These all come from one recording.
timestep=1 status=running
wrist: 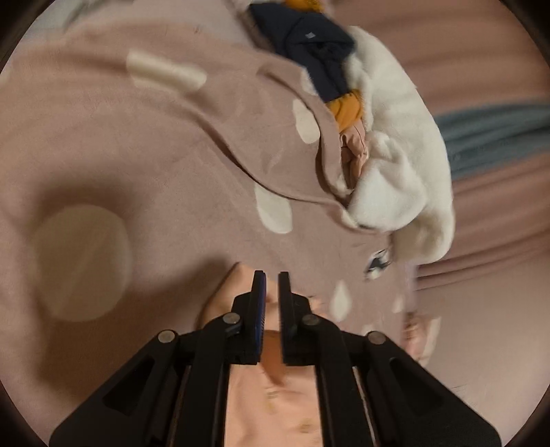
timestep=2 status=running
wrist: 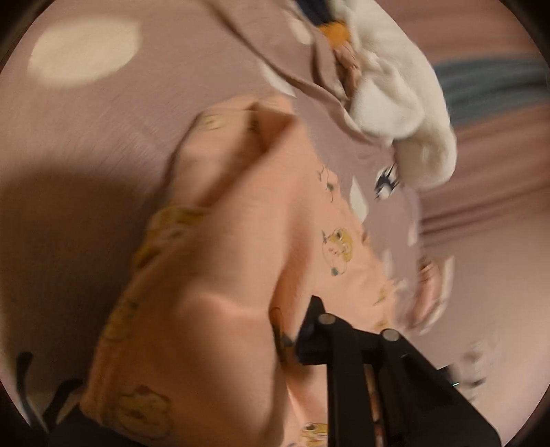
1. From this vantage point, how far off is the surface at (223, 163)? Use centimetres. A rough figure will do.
9 cm
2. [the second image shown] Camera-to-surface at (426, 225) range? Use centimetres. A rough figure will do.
127 cm
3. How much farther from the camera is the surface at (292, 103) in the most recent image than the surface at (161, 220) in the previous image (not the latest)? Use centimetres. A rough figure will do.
6 cm
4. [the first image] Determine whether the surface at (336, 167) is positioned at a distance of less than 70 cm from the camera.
Yes
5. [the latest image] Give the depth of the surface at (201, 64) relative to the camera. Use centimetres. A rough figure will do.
10 cm
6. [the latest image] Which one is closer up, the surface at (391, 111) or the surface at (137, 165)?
The surface at (137, 165)
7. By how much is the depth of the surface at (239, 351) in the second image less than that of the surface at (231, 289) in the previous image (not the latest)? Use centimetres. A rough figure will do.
10 cm
